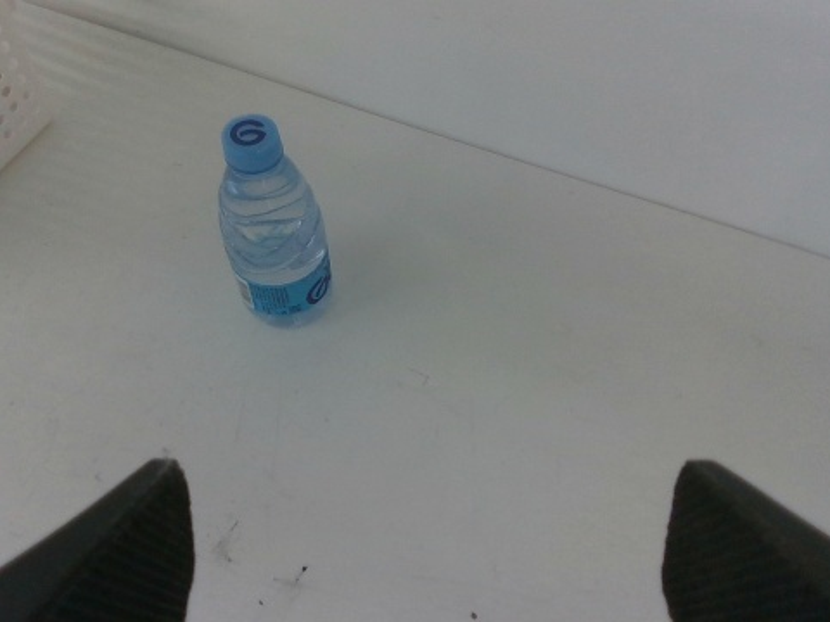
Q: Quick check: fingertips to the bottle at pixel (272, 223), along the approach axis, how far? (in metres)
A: 0.352 metres
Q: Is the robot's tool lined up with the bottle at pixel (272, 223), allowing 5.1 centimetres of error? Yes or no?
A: no
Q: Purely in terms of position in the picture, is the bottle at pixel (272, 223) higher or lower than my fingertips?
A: higher
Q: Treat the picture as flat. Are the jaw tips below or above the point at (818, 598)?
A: above
